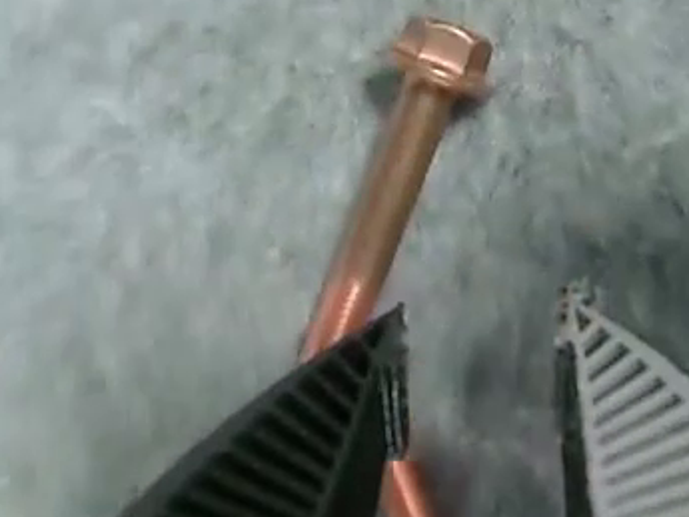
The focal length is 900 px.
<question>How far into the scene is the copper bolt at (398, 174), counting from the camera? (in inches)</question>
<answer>6.4 inches</answer>
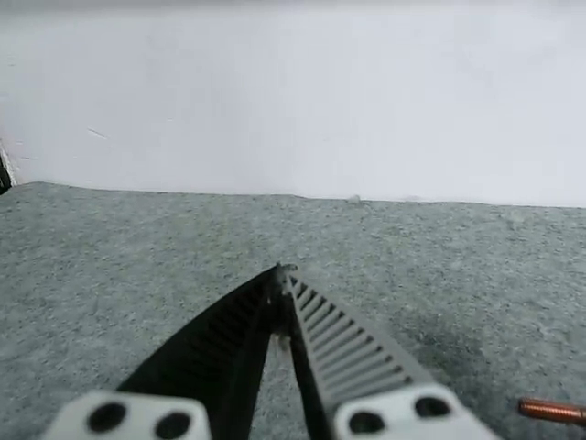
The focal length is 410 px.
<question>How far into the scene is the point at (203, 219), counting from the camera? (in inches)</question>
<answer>16.7 inches</answer>
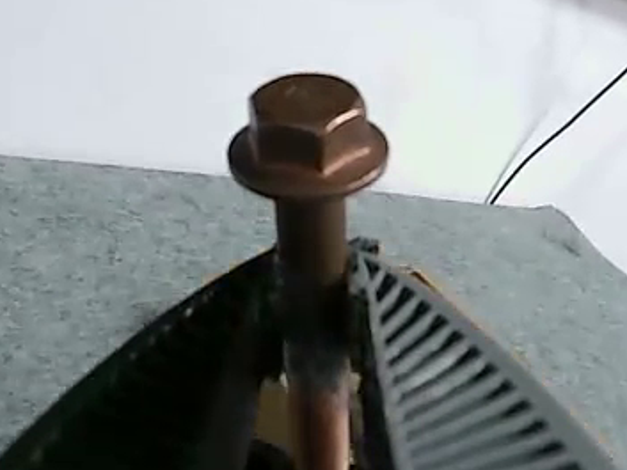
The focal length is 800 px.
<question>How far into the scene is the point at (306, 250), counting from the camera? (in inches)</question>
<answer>4.5 inches</answer>
